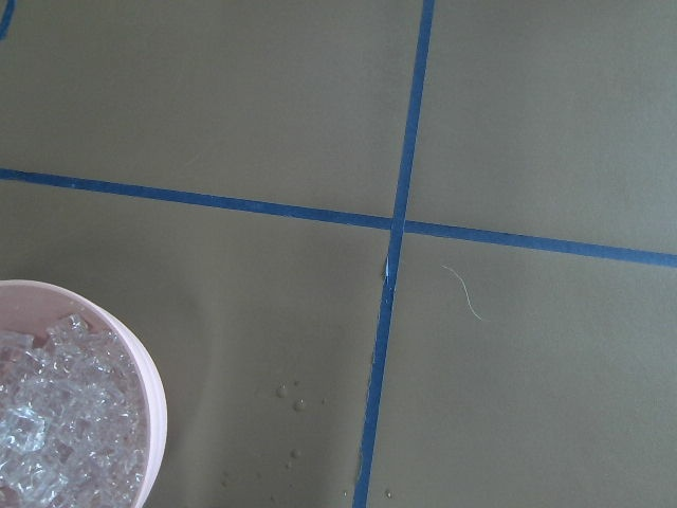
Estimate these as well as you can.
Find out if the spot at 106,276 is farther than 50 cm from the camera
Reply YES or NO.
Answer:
NO.
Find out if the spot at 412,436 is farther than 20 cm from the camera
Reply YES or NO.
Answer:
YES.
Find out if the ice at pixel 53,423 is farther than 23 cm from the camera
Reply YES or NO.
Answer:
YES.
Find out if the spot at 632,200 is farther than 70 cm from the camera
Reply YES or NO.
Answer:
NO.
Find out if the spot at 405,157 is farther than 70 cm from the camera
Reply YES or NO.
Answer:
NO.
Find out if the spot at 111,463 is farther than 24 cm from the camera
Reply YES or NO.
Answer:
YES.
